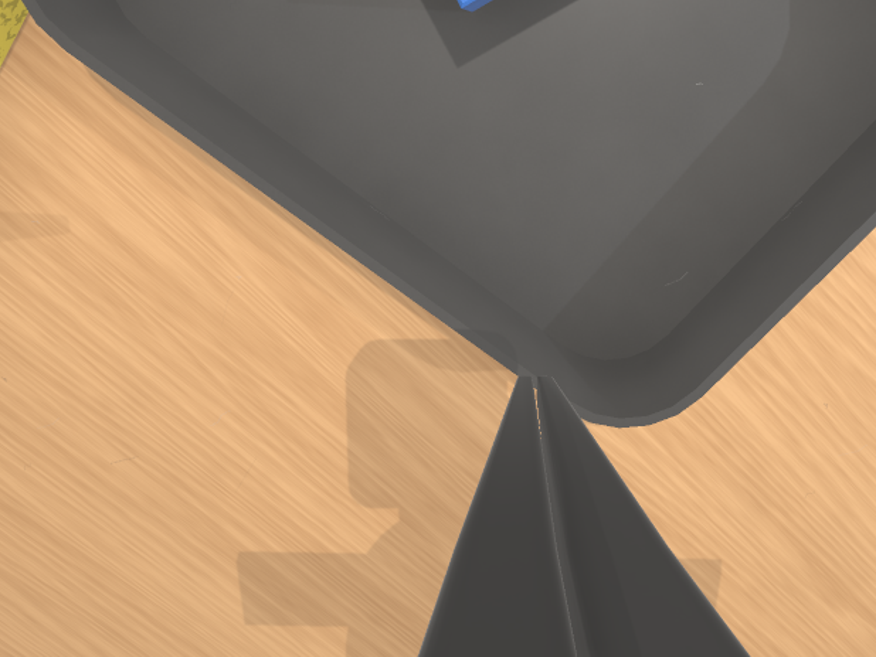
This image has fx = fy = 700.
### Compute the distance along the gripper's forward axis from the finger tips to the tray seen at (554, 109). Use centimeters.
Approx. 12.1 centimeters.

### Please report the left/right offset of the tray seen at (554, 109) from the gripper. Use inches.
For the tray seen at (554, 109): 0.5 inches right.

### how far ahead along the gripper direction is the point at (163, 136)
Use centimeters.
Approx. 12.9 centimeters.

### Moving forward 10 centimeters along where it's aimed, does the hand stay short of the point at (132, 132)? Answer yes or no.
Yes

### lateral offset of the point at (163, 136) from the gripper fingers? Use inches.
4.8 inches left, more or less.

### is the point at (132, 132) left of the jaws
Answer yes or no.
Yes

